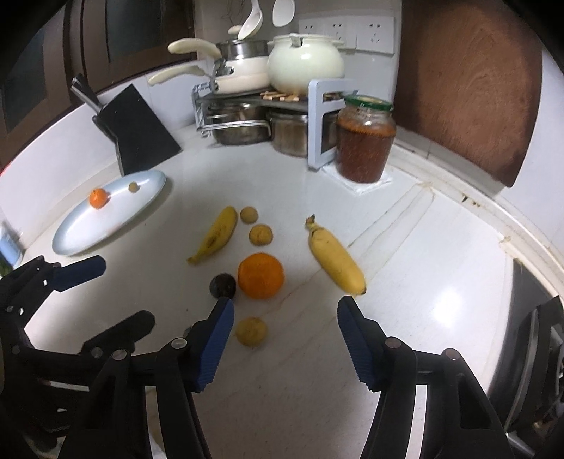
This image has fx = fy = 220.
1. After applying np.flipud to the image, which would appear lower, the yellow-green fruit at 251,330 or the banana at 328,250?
the banana
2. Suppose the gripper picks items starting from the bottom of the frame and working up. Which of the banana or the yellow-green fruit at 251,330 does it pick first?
the yellow-green fruit
